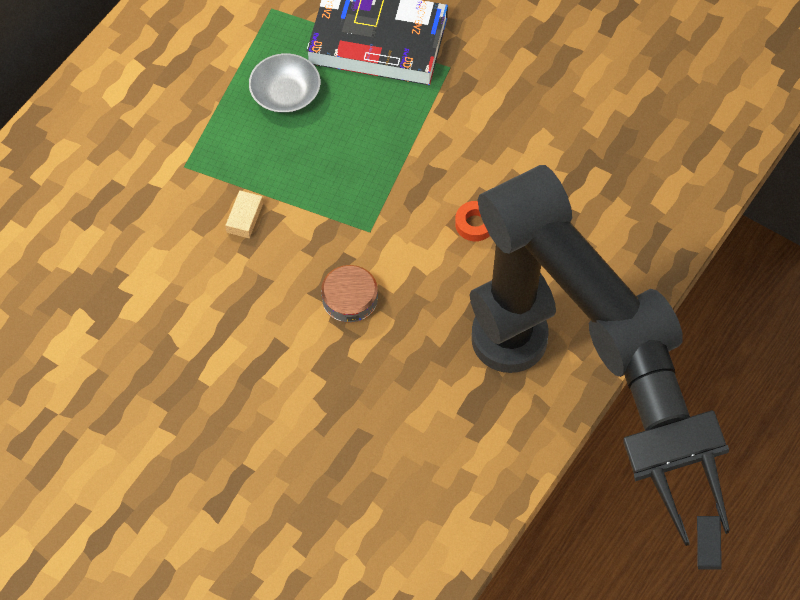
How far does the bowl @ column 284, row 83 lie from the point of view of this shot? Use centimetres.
313 centimetres
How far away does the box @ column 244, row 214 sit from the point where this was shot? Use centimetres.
299 centimetres
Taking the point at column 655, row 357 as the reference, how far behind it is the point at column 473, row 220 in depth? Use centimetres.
45 centimetres
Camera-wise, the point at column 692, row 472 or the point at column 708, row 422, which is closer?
the point at column 708, row 422
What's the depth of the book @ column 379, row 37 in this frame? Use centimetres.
314 centimetres
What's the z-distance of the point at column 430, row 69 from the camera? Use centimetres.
310 centimetres
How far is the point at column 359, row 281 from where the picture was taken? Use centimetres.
292 centimetres
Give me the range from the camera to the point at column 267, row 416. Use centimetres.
285 centimetres
